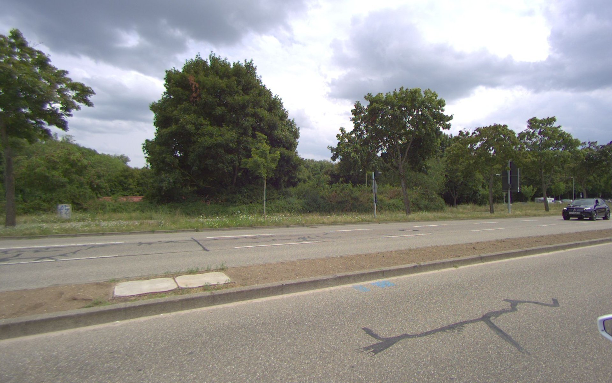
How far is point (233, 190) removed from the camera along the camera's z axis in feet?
88.6

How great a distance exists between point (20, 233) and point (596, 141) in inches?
2364

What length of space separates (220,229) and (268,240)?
19.5 ft

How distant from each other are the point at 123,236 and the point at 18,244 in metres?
3.16

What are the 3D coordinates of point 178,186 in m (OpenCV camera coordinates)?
(-9.59, -0.48, 23.14)

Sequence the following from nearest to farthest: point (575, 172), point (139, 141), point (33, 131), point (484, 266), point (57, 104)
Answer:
point (484, 266), point (57, 104), point (33, 131), point (139, 141), point (575, 172)

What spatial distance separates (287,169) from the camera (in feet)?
91.5

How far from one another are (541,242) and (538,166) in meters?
36.7

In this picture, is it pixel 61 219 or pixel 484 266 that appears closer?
pixel 484 266

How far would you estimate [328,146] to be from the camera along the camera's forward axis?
25.9 meters

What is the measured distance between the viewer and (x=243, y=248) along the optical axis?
871cm

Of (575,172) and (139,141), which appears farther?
(575,172)

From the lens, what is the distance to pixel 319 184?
3268 cm

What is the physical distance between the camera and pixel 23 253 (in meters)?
7.92

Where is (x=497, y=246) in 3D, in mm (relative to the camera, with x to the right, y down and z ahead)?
(4876, 1309, 8081)

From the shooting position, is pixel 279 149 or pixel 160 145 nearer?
pixel 160 145

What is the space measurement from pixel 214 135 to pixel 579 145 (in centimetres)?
4934

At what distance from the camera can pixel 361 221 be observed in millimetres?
20364

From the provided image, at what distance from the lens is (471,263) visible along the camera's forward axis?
22.3 ft

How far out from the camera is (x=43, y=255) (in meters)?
7.50

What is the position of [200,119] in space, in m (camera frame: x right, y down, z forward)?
(-8.01, -5.31, 23.29)

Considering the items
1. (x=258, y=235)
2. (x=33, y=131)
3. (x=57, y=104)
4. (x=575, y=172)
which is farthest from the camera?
(x=575, y=172)

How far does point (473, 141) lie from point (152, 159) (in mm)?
29463
